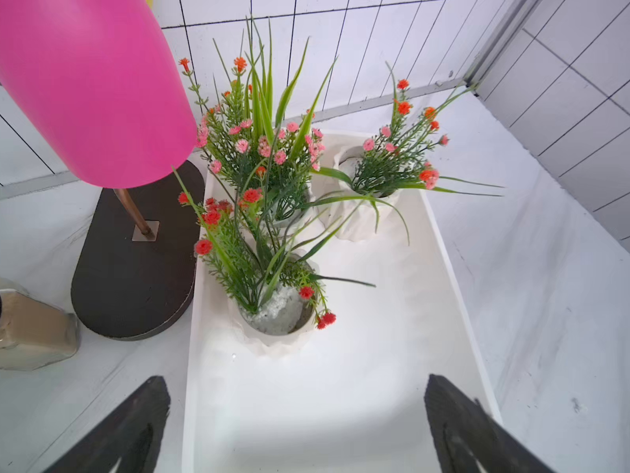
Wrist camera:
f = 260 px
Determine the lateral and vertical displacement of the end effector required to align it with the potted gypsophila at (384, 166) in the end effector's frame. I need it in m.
0.097 meters right, 0.026 meters up
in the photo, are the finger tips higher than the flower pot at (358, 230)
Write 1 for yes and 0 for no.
0
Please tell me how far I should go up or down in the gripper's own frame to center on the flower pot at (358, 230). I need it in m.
0.054 meters down
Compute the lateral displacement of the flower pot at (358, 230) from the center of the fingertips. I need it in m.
0.086 meters right
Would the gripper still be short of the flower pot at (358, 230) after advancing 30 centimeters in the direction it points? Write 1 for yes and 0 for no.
0
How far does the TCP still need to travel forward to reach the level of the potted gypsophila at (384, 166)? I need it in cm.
20.8 centimeters
